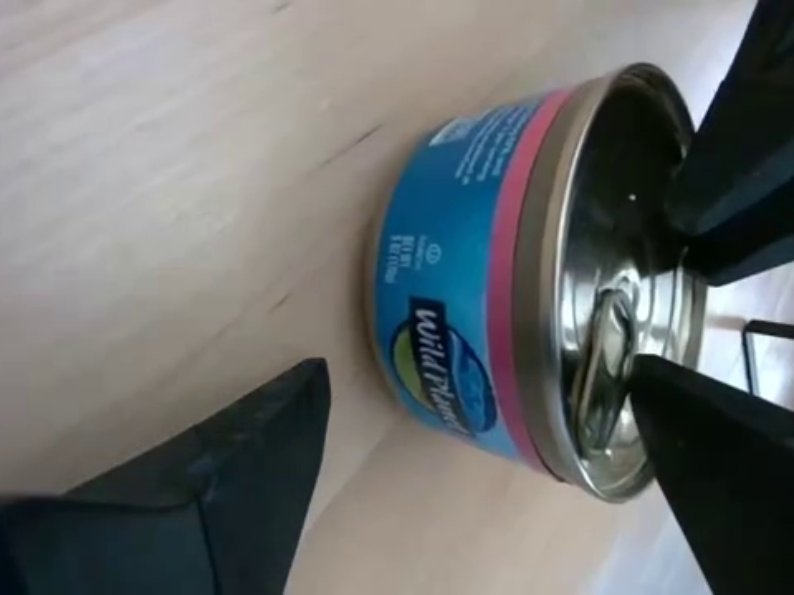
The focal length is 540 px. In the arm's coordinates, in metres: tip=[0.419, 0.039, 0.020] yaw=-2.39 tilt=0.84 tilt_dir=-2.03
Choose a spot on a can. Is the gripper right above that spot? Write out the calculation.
Can: at (531, 283)
Going straight down, the gripper lands at: (472, 387)
Gap right in the image ≈ -0.009 m (as if seen from straight overhead; perspective puts the point's pixel right of the landing spot)
Gap up in the image ≈ 0.022 m
Image right, in the arm's axes = (cos(yaw), sin(yaw)) = (cos(-2.39), sin(-2.39)) = (-0.731, -0.683)
Image up, in the arm's axes = (-sin(yaw), cos(yaw)) = (0.683, -0.731)
Move = gap right * image right + gap up * image up = -0.009 * (-0.731, -0.683) + 0.022 * (0.683, -0.731) = (0.022, -0.010) m
Target = tip + move = (0.419, 0.039) + (0.022, -0.010) = (0.441, 0.029) m
Length of the move = sqrt(0.022^2 + (-0.010)^2) = 0.024 m
Lined up (within 0.02 m)? 0.024 >= 0.02, so no
